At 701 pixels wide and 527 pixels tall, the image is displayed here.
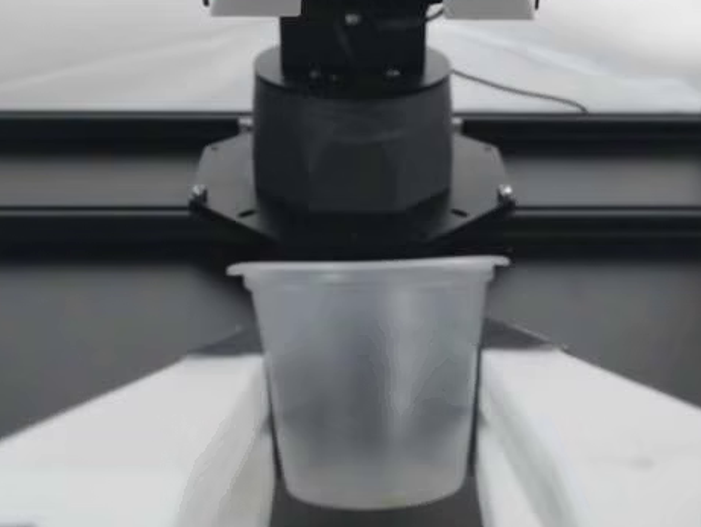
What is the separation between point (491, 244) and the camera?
0.575 m

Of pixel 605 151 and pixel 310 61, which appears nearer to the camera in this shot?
pixel 310 61

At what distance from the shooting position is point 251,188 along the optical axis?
58.1 cm

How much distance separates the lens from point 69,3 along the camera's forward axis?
0.815 metres

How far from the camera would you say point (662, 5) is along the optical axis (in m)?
0.781

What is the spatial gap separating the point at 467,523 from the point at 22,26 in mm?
614

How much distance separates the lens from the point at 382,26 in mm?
500

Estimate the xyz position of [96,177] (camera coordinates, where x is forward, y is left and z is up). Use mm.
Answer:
(662, 171, 58)

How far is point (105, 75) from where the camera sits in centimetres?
84.1

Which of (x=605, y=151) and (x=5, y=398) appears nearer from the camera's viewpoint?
(x=5, y=398)

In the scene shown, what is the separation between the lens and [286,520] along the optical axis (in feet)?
1.261

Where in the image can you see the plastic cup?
(373, 384)

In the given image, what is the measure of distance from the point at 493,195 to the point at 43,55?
447 mm

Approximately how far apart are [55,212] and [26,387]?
14.7cm

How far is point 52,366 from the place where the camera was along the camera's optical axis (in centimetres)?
47.2

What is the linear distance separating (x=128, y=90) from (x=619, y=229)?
0.452m

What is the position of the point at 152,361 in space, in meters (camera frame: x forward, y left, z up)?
(0.475, 0.096, -0.048)
